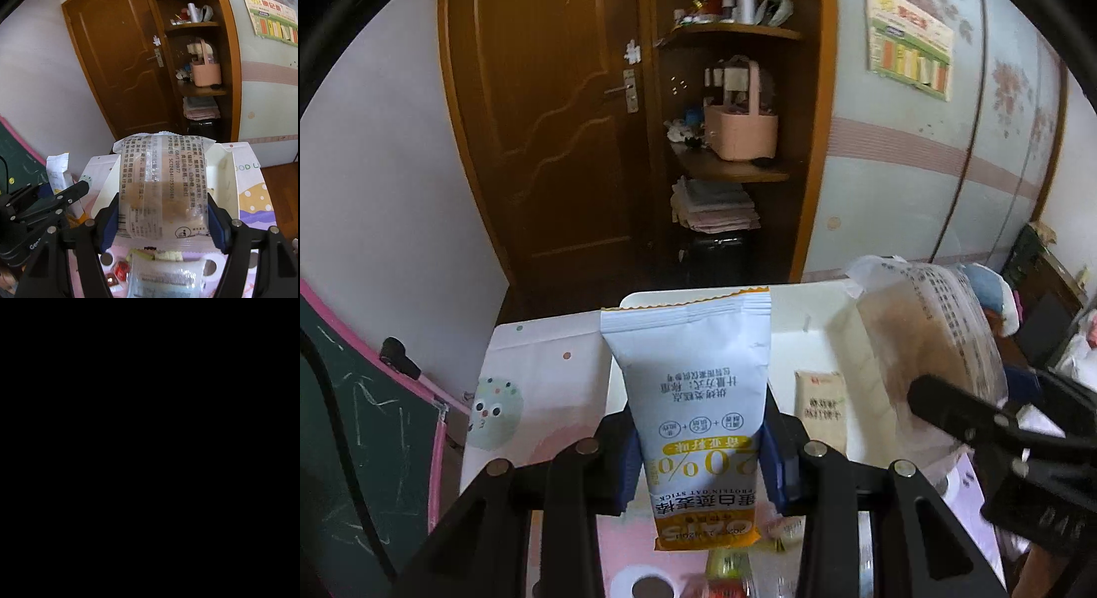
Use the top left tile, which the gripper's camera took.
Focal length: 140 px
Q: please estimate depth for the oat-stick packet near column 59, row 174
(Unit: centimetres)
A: 13.9 centimeters
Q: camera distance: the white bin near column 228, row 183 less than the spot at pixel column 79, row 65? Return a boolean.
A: True
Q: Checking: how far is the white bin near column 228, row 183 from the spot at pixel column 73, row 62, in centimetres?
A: 158.6 centimeters
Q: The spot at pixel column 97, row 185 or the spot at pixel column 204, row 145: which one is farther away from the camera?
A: The spot at pixel column 97, row 185
